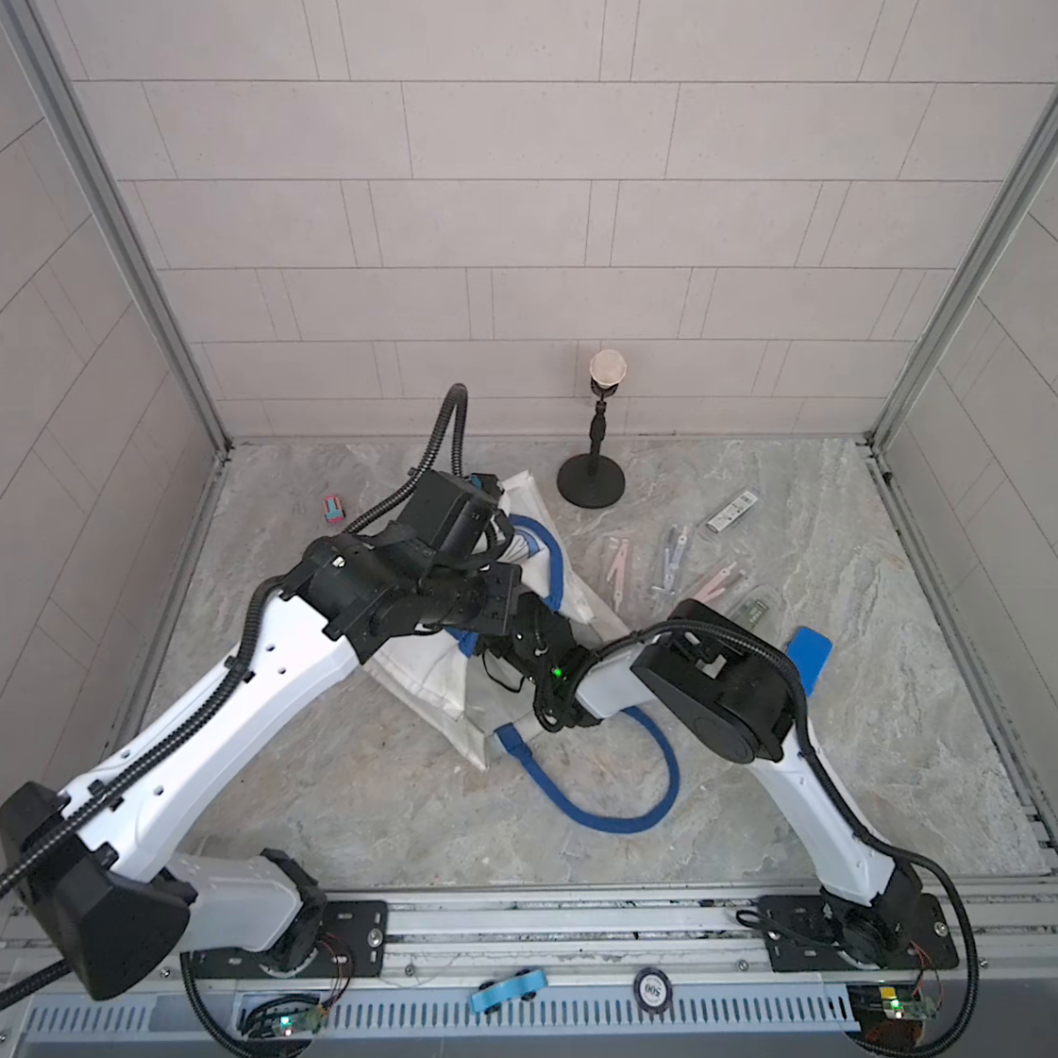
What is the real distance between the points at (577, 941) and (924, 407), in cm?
97.2
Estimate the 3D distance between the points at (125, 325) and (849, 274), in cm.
103.3
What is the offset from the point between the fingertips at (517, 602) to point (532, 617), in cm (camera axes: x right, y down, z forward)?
1.7, 2.5, 5.3
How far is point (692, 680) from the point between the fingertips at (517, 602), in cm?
20.4
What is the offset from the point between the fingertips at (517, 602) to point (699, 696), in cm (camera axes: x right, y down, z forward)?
15.5, 5.8, -13.9
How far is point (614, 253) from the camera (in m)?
1.00
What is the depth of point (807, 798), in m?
0.61
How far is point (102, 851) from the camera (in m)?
0.38
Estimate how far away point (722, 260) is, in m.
1.01
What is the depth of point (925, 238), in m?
0.98
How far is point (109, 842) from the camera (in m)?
0.39
